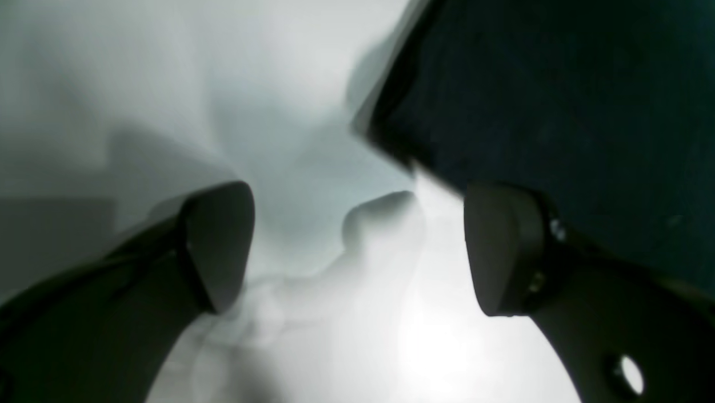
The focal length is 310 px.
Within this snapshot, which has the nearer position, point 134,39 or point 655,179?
point 134,39

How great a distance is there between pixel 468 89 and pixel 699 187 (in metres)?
0.172

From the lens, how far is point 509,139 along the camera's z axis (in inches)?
6.34

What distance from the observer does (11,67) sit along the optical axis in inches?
4.44

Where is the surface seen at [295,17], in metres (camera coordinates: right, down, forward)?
(-0.027, -0.080, 0.137)

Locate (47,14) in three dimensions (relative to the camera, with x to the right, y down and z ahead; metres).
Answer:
(-0.116, -0.070, 0.116)

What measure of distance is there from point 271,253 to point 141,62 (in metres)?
0.091

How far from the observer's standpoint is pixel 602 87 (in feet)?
0.568

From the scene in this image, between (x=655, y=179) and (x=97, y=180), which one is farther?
(x=655, y=179)

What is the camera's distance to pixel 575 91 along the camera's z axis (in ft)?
0.554

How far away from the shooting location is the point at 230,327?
0.134 metres

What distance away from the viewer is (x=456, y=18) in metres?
0.154

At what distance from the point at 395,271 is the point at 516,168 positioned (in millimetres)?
84

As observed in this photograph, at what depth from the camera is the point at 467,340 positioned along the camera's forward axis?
0.160m

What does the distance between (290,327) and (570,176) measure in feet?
0.546

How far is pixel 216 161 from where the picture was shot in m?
0.131

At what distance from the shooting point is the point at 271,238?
136 mm

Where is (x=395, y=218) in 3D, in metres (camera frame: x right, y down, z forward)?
(0.019, 0.008, 0.150)

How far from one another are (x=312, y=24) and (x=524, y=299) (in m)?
0.135

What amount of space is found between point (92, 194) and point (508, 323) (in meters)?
0.201

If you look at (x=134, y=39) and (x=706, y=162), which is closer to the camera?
(x=134, y=39)
